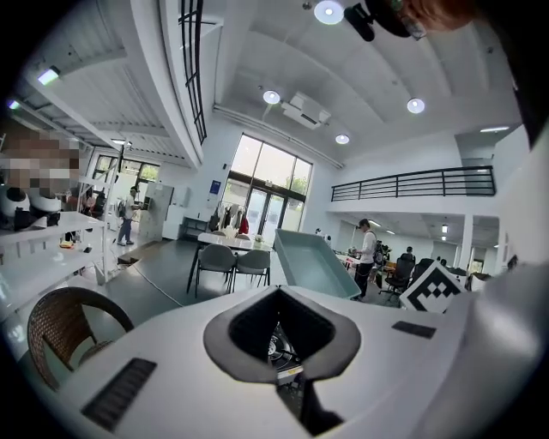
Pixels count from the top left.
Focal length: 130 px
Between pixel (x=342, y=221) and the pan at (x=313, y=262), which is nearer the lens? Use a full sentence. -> Of the pan at (x=313, y=262) and pixel (x=342, y=221), the camera is closer to the pan at (x=313, y=262).
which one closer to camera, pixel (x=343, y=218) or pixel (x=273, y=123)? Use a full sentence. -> Measured from the camera, the closer of pixel (x=343, y=218) and pixel (x=273, y=123) is pixel (x=273, y=123).
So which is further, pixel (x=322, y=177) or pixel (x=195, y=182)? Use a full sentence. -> Of pixel (x=322, y=177) and pixel (x=195, y=182), the one with the larger depth is pixel (x=322, y=177).
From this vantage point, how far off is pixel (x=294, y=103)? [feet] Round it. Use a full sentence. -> The estimated depth of pixel (x=294, y=103) from the camera is 11 feet.
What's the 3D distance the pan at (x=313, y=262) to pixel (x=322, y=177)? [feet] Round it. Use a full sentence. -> Pixel (x=322, y=177) lies at a distance from the pan at (x=313, y=262) of about 20 feet.
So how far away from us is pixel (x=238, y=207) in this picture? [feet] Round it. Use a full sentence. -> The image puts pixel (x=238, y=207) at a depth of 14 feet.
